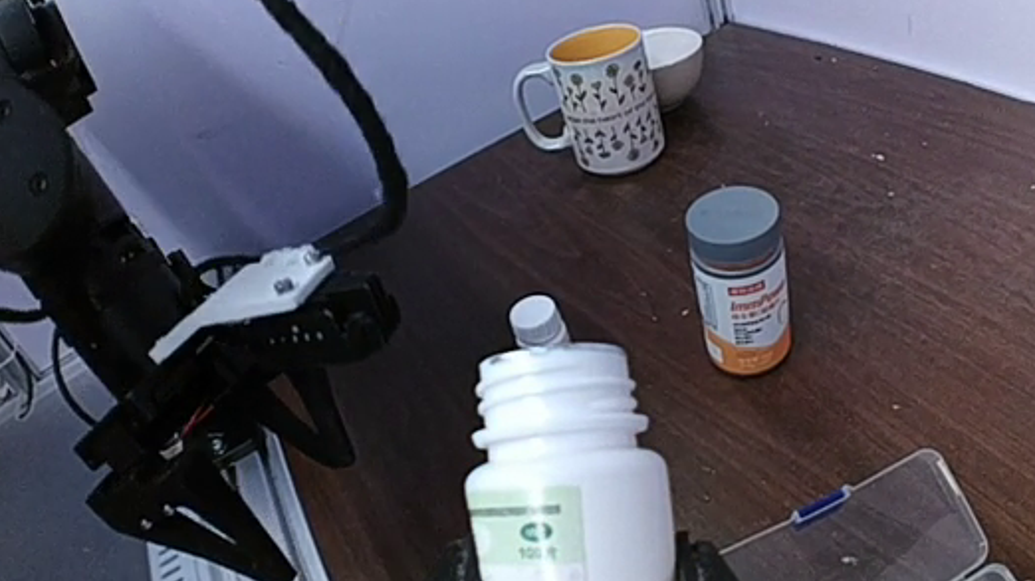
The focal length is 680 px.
In reality, the lid seen at x=730, y=221 is 50 millimetres wide.
The bottle seen at x=568, y=502 has a depth from the camera of 76 millimetres.
Measured point to point, the lid seen at x=730, y=221 and the bottle seen at x=568, y=502 are 289 millimetres apart.
